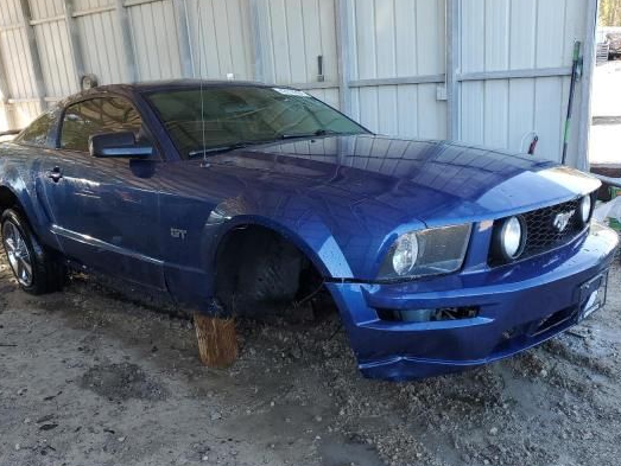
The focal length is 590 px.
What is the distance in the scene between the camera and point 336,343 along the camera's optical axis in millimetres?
3395

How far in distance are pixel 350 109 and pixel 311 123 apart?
3.42 metres

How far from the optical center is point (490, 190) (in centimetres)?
243

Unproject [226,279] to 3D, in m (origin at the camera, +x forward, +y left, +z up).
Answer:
(2.95, 0.42, -0.23)

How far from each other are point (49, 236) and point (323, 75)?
4.15 meters

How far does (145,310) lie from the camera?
13.8ft

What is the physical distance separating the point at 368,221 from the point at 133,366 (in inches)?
73.2

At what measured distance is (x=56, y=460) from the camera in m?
2.54

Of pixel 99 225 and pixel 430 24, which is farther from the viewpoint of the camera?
pixel 430 24

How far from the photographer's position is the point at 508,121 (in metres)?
6.01

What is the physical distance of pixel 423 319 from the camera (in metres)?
2.23

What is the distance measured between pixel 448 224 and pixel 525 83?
4174 millimetres

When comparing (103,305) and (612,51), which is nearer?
(103,305)

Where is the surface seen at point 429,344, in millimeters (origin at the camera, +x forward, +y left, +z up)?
(2229, -444, -418)

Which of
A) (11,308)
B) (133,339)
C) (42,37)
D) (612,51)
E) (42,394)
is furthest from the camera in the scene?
(612,51)

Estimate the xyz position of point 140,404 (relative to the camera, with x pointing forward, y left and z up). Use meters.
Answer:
(2.97, 0.86, -0.87)

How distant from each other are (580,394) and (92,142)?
2.73 metres

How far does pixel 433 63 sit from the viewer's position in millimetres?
6316

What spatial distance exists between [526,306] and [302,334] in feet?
5.09

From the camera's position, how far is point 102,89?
3898 millimetres

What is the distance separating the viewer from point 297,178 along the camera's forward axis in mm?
2623

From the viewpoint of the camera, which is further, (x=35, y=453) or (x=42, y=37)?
(x=42, y=37)

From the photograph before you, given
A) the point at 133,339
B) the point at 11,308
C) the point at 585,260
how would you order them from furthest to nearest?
1. the point at 11,308
2. the point at 133,339
3. the point at 585,260
